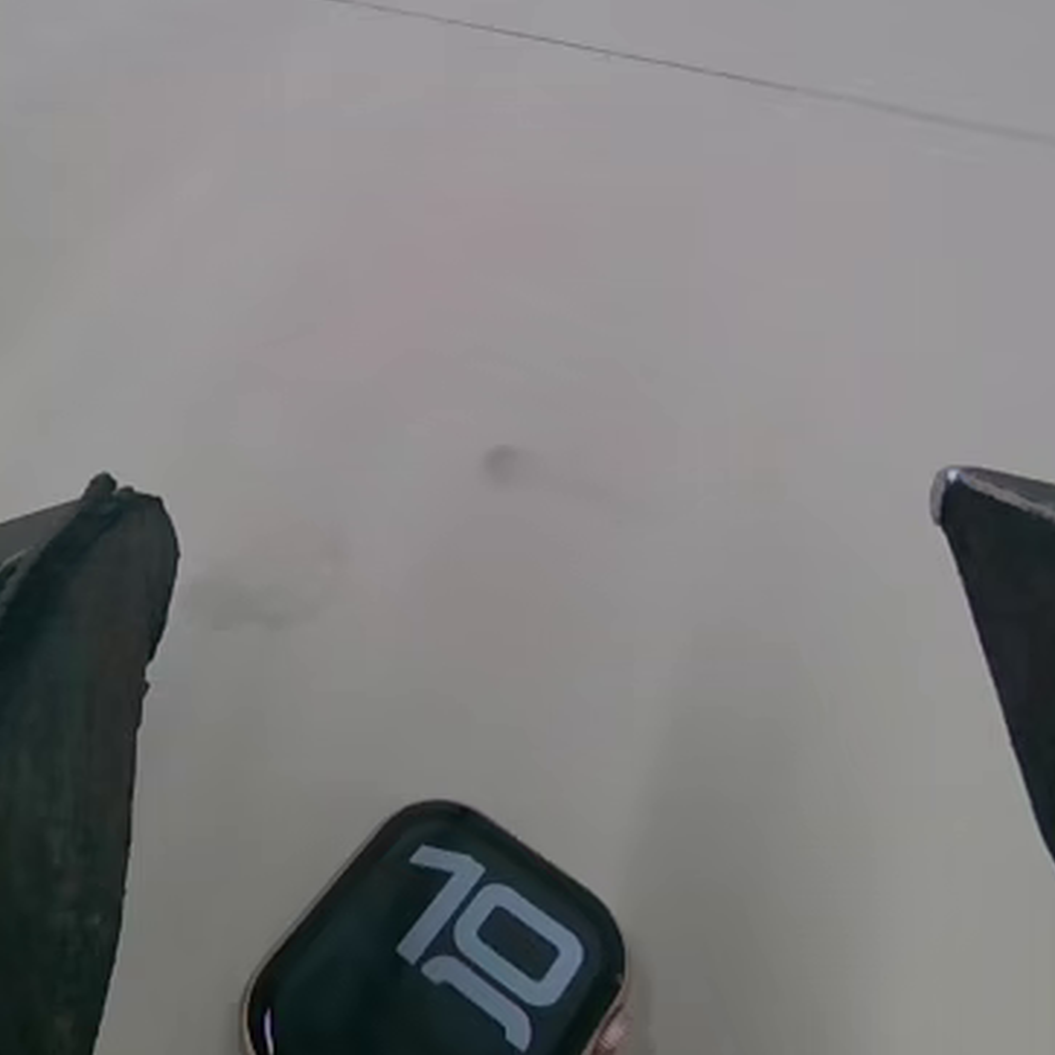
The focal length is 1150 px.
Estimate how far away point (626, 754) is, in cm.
14.7
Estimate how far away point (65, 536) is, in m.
0.081
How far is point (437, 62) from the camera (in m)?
0.286
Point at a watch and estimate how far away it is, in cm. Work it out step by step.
Position in the image: (454, 966)
Edges: (277, 948), (623, 948)
Span in pixels = 623 - 277 = 346 px
Physical span ~ 3.9 cm
Distance from the camera = focal length * physical span / span in pixels = 1150 * 3.9 / 346 = 13.0 cm
